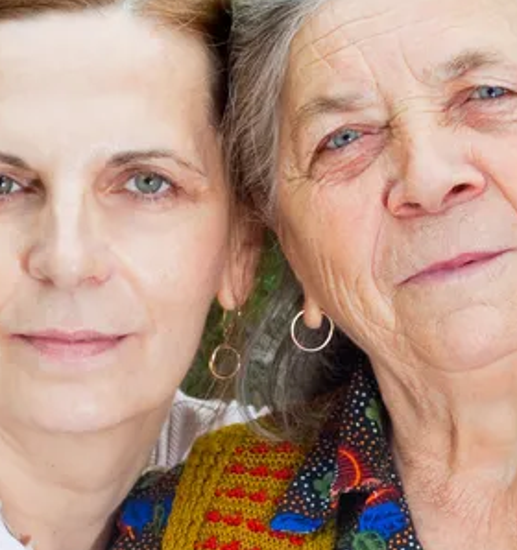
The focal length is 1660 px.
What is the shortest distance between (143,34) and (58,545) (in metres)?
0.85

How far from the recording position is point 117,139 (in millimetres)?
2453

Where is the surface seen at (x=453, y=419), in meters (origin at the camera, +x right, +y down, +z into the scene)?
(0.30, 0.22, 2.52)

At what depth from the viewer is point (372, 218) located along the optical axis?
2396 mm

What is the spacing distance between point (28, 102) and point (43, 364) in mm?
391

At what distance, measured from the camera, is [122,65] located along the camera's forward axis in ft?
8.17

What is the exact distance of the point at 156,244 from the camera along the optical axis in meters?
2.50

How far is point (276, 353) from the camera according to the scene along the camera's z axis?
281 cm

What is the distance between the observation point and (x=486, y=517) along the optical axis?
2509 mm

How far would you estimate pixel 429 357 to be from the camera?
2.37 m

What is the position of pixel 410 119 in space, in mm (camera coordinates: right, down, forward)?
(214, -219, 2348)

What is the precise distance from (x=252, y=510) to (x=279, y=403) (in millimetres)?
267

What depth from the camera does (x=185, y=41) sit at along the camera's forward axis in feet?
8.50

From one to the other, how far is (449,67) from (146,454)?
2.91ft

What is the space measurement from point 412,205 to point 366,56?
0.22 metres

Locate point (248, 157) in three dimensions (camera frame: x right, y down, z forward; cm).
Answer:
(-2, -18, 259)

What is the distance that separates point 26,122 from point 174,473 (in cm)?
65

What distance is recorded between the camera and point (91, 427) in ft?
8.23
